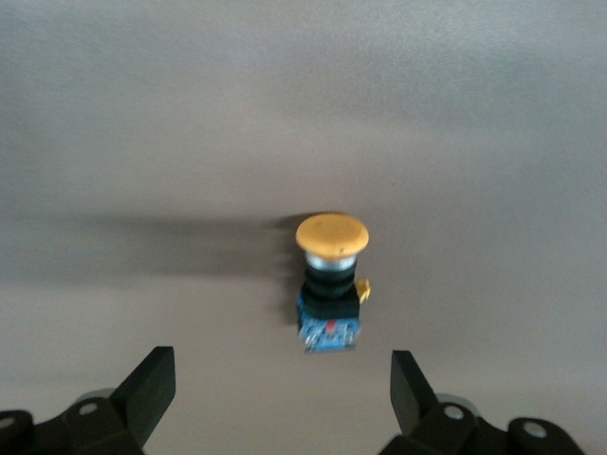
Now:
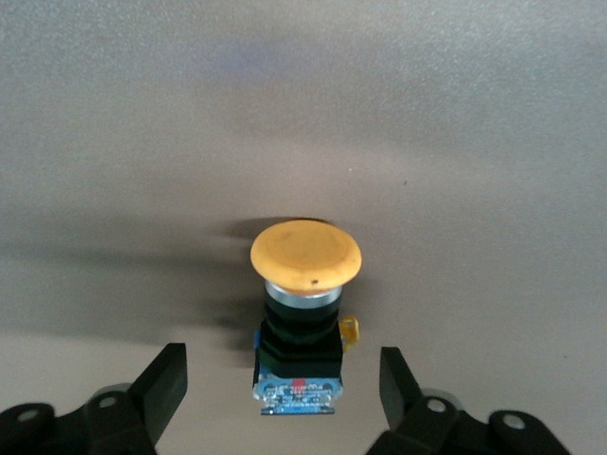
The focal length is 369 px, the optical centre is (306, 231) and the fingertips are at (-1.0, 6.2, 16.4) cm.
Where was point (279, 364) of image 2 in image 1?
[317, 312]
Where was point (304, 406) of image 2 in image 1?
[334, 344]
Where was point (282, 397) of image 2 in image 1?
[319, 337]
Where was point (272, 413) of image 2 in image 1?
[311, 352]
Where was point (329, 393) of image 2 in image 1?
[351, 332]
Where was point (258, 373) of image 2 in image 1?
[302, 320]
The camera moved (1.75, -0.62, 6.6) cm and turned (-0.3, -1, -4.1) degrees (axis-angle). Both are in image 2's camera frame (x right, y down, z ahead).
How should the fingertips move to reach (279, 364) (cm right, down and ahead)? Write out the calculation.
Match in image 1: (317, 312)
Lens distortion: small
Without the rotation = (317, 312) rotated by (0.3, 1, 4.1) degrees = (318, 311)
Parallax in y = 311 - 364 = -53 px
Pixels from centre = 311 - 231 = 80 px
Depth = (focal length * move down - pixels from centre * move ahead) / parallax = (369 * (-0.62) - 80 * 6.6) / (-53) = (-228.78 - 528) / (-53) = -756.78 / (-53) = 14.3 cm
Right of the camera = (x - centre x) * depth / focal length = (279 - 306) * 14.3 / 369 = -1.0 cm
Down from the camera = (y - centre y) * depth / focal length = (364 - 231) * 14.3 / 369 = 5.2 cm
From the fingertips = (right, down, depth) - fingertips = (-1.0, 5.2, 14.3) - (-1.0, 6.2, 16.4) = (0.0, -1.0, -2.1) cm
Would the fingertips close on that exact spot? maybe
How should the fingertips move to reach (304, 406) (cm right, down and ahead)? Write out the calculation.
Match in image 1: (334, 344)
Lens distortion: small
Without the rotation = (334, 344) rotated by (0.3, 1, 4.1) degrees = (332, 344)
Parallax in y = 344 - 406 = -62 px
Pixels from centre = 344 - 231 = 113 px
Depth = (focal length * move down - pixels from centre * move ahead) / parallax = (369 * (-0.62) - 113 * 6.6) / (-62) = (-228.78 - 745.8) / (-62) = -974.58 / (-62) = 15.7 cm
Right of the camera = (x - centre x) * depth / focal length = (304 - 306) * 15.7 / 369 = -0.1 cm
Down from the camera = (y - centre y) * depth / focal length = (406 - 231) * 15.7 / 369 = 7.4 cm
From the fingertips = (right, down, depth) - fingertips = (-0.1, 7.4, 15.7) - (-1.0, 6.2, 16.4) = (0.9, 1.2, -0.7) cm
Would the fingertips close on that exact spot? maybe
